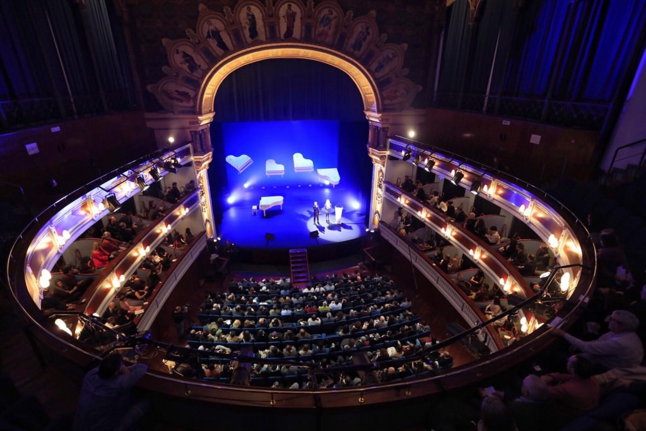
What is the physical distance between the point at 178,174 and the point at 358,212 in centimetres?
1017

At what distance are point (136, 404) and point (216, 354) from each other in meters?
0.92

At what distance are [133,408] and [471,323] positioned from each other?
387 inches

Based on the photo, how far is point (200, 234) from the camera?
49.3 ft

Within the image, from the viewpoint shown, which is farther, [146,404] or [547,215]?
[547,215]

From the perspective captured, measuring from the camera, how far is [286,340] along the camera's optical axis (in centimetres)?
920

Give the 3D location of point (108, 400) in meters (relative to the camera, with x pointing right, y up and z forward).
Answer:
(-1.96, -1.70, 3.00)

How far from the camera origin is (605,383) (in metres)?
3.35

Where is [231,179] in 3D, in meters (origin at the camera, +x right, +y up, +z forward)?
(-5.51, 2.19, 19.78)

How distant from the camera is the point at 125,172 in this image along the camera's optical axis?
991cm

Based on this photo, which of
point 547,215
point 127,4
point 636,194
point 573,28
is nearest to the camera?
point 636,194

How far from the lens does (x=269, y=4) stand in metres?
12.8

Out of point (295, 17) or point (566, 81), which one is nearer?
point (566, 81)

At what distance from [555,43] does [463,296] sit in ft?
27.8

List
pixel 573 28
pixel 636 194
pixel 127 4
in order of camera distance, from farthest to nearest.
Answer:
pixel 127 4, pixel 573 28, pixel 636 194

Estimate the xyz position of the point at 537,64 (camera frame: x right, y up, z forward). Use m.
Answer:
(7.07, 4.95, 10.77)

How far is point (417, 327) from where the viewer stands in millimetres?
10430

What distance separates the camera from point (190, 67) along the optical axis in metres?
13.5

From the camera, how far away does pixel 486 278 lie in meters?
12.6

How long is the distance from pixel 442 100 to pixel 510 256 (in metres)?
8.28

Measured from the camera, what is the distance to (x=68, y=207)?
7.49 metres

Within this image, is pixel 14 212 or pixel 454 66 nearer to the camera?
pixel 14 212

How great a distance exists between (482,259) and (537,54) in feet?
22.9
